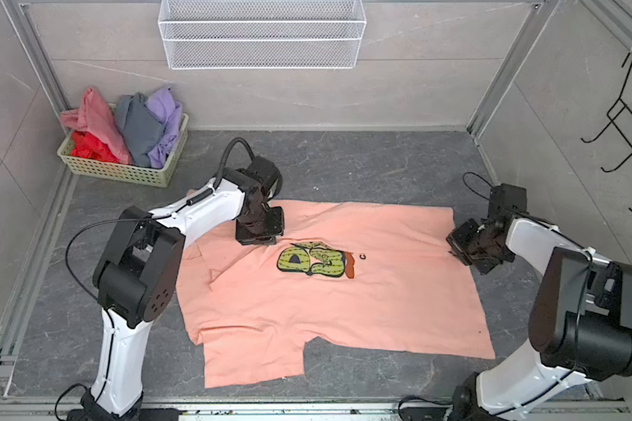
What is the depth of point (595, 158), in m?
0.858
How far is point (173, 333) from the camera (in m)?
0.867
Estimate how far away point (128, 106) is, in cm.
110.3
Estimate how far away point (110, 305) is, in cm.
57.2
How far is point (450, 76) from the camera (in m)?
1.124
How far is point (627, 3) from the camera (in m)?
0.772
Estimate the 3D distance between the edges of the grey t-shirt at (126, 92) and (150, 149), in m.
0.183
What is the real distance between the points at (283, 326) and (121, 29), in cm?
77.6
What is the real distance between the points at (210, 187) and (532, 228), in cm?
49.4
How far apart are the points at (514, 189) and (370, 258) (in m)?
0.340
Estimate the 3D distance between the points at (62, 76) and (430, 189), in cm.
101.9
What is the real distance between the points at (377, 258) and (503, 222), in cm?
32.7
